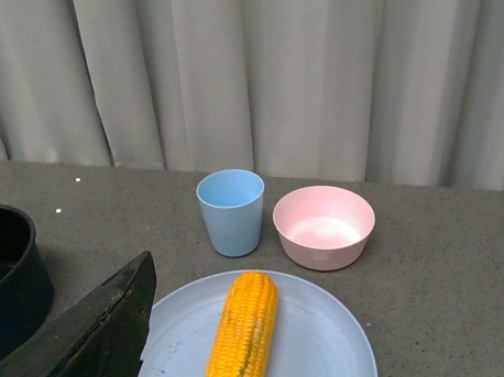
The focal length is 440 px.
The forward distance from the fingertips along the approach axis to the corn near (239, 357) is 15 cm.
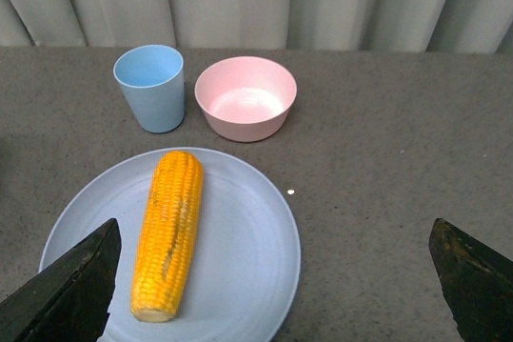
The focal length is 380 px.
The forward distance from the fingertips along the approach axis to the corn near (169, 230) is 16 cm.
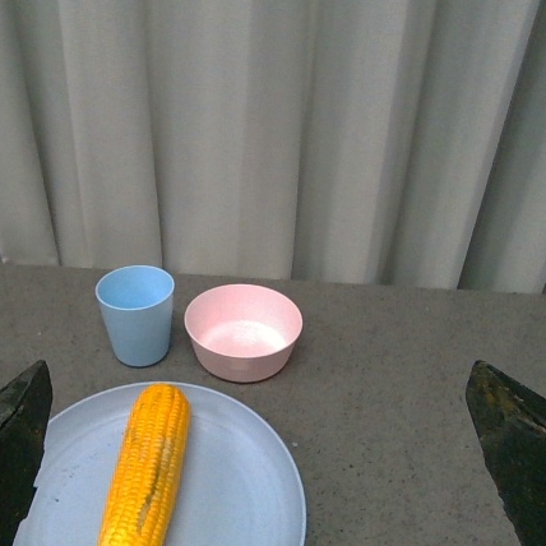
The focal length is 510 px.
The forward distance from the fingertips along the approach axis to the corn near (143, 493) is 14 cm.
